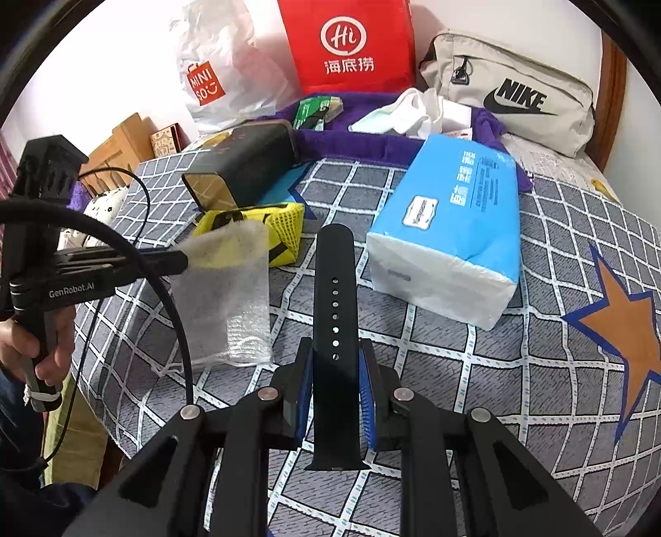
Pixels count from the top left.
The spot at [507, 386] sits 11.7 centimetres from the camera.
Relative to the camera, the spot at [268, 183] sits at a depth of 26.1 centimetres.
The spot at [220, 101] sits 37.8 centimetres from the camera.
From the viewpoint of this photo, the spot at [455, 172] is 15.1 centimetres away.
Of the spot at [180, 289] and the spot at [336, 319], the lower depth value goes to the spot at [336, 319].
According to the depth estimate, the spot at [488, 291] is 11.6 centimetres from the camera.
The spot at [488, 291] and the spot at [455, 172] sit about 8.8 centimetres from each other.
